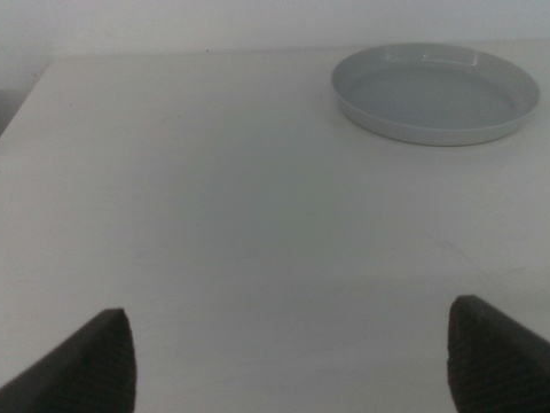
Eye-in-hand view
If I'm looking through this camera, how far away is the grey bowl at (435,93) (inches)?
~19.6 in
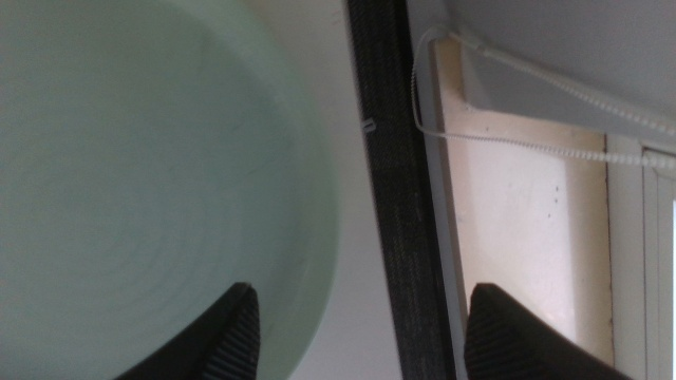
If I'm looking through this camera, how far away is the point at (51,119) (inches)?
~6.6 in
